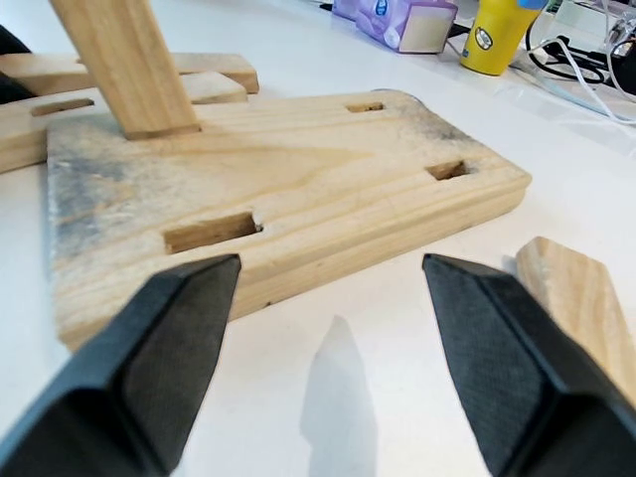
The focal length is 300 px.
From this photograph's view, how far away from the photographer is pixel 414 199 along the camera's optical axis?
0.155 meters

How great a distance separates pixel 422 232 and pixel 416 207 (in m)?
0.016

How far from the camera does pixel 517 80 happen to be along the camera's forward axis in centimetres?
44.6

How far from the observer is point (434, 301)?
0.092 metres

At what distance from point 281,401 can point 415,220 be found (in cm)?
10.1

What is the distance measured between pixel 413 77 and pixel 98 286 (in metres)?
0.412

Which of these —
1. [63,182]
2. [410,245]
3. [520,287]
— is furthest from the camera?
[410,245]

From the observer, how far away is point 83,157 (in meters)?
0.139

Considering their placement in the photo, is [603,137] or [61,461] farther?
[603,137]

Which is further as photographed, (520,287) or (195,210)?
(195,210)

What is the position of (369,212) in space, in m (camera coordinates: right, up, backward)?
(0.022, 0.020, -0.144)

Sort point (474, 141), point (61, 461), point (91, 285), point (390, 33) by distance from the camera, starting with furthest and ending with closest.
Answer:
point (390, 33), point (474, 141), point (91, 285), point (61, 461)

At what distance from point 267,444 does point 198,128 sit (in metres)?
0.158

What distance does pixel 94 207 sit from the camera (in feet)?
0.392

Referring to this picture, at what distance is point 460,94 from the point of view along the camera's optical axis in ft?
1.187

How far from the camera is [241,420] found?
10.2cm

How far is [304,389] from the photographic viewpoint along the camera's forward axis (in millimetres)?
112

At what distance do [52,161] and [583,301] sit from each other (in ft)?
0.810

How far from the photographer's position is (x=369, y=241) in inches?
5.51

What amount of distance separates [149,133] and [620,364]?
23.9 cm

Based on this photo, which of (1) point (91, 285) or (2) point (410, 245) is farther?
(2) point (410, 245)

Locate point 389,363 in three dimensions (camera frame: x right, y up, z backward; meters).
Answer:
(0.027, -0.045, -0.123)

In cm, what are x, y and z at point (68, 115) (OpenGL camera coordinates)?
(-13.8, 7.5, -16.3)
